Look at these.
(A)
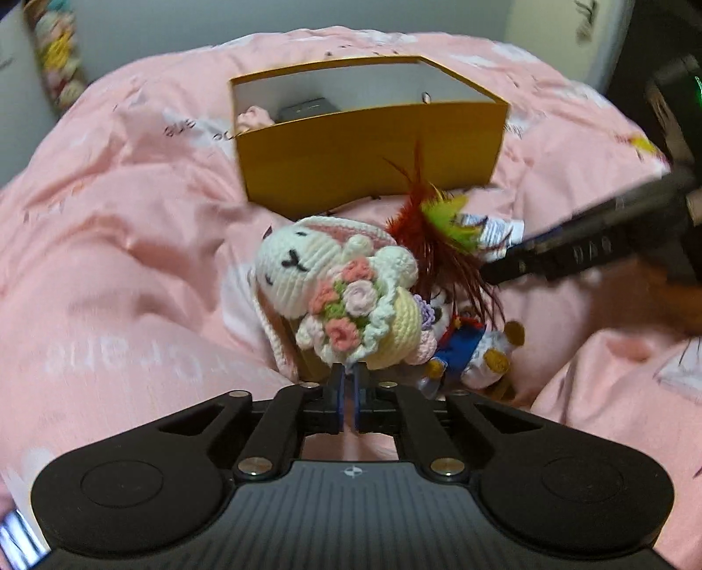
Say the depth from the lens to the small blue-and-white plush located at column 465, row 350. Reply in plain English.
About 22.4 centimeters from the camera.
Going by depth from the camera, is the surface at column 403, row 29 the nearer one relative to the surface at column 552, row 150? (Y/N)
N
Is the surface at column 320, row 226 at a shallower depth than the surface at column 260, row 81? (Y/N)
Y
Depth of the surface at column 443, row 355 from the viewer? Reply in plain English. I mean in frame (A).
Roughly 22.5 centimeters.
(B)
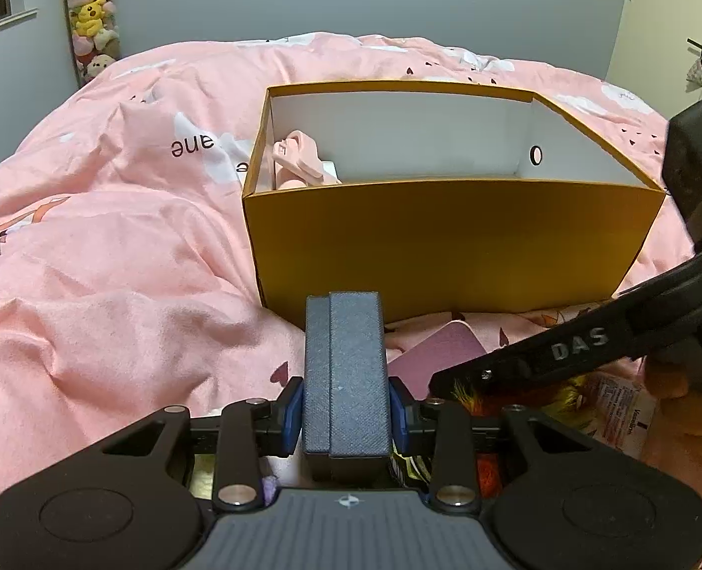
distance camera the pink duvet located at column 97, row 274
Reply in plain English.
The camera is 19.2 centimeters from the pink duvet located at column 97, row 274.
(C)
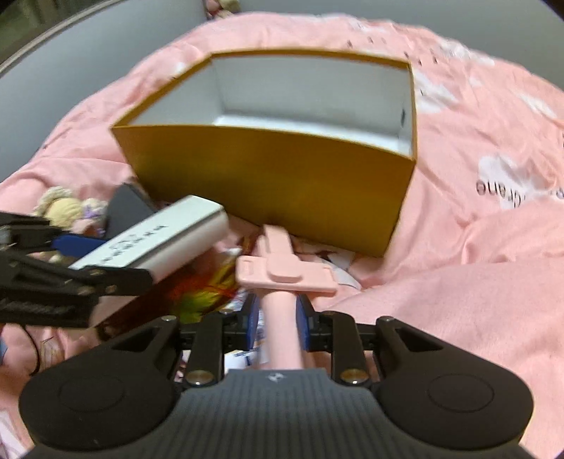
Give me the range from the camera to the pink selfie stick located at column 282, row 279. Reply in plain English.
18.2 centimeters, roughly.
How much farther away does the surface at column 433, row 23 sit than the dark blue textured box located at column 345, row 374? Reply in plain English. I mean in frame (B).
Approximately 152.0 centimeters.
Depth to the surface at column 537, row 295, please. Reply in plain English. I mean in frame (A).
Roughly 24.0 centimeters.
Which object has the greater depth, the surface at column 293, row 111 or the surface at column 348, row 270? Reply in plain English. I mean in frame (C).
The farther one is the surface at column 293, row 111.
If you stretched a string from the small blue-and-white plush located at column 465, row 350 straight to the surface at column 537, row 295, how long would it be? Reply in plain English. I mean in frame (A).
8.4 centimeters or so.
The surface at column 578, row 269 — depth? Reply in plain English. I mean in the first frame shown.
13.8 centimeters.
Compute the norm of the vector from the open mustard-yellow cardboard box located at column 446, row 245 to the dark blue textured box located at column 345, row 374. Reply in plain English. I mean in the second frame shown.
11.5 centimeters
